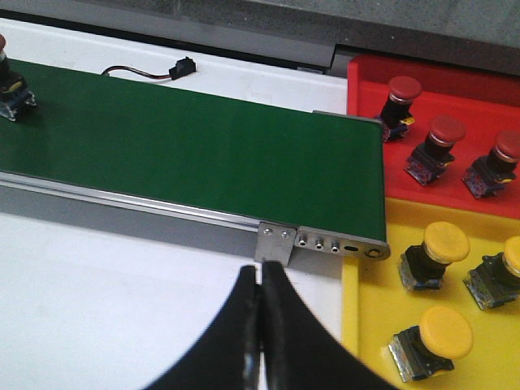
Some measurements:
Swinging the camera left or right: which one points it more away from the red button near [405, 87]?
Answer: Left.
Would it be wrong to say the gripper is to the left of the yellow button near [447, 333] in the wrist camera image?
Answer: No.
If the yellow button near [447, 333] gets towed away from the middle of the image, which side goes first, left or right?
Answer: Right.
